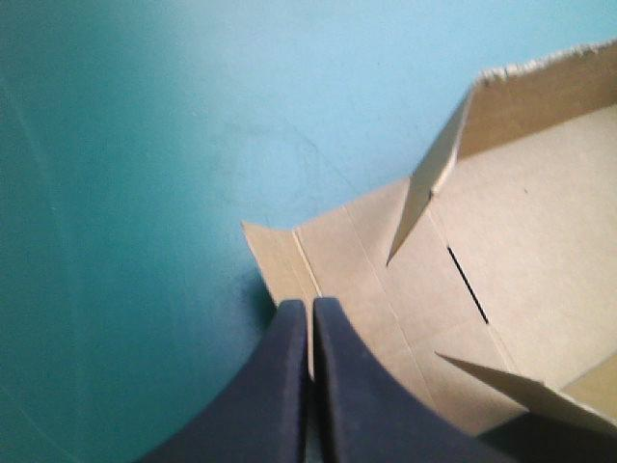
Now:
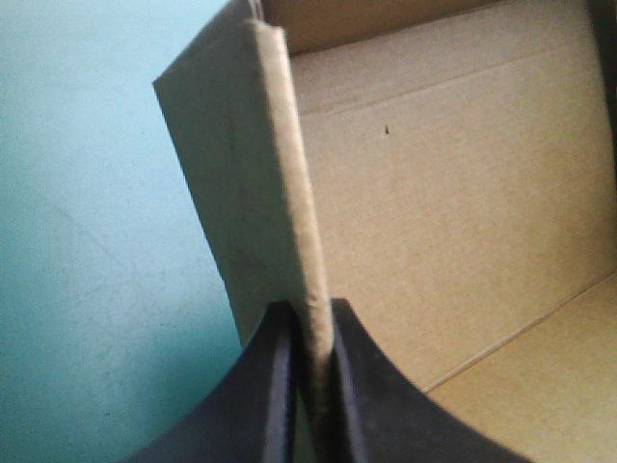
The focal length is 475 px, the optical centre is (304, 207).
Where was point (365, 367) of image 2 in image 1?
on the gripper
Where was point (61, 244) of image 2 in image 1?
[313, 171]
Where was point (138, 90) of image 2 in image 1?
[381, 20]
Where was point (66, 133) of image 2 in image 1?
[316, 64]
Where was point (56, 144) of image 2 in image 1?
[308, 74]
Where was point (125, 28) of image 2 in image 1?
out of view
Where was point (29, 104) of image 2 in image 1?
[284, 35]
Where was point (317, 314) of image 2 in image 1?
moved
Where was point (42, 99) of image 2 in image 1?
[295, 30]
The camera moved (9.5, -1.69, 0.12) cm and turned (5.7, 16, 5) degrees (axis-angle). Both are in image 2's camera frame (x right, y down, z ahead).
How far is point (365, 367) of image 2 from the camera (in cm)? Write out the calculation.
In image 1: it moves with the camera, so can't triangulate
Estimated depth ≈ 8.3 cm
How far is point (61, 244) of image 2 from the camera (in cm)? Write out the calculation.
In image 1: (313, 171)
Lens distortion: small
Corrected for the turn = (313, 171) rotated by (-5.7, -16, -5) degrees = (176, 223)
Shift in x = 176 − 61 = 115 px
Pixels from centre = 176 − 304 = -128 px
Depth = (focal length × move right − pixels from centre × move ahead) ÷ shift = (475 × 9.5 − (-128) × 0.12) ÷ 115 = (4512.5 − (-15.36)) ÷ 115 = 4527.86 ÷ 115 = 39.4 cm
